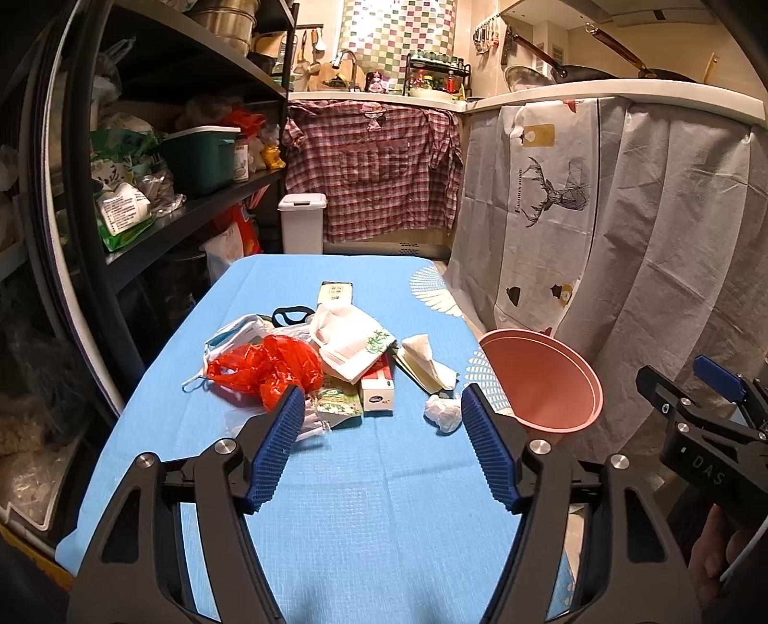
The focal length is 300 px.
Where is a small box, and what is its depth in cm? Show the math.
Position in the image: (377, 389)
Opposite edges: (360, 384), (392, 383)
Size in the image = sqrt((392 - 360)**2 + (384 - 383)**2) = 32 px
Physical size ~ 3.5 cm
Depth = focal length * physical size / size in the image = 300 * 3.5 / 32 = 32.8 cm
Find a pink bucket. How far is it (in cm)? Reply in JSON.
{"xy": [553, 390], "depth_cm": 51.6}
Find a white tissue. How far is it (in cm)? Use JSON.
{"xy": [444, 412], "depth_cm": 28.2}
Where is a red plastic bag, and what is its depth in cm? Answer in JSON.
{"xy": [265, 369], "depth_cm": 26.1}
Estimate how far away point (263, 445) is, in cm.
7.7
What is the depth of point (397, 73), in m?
1.456
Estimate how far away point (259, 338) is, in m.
0.358
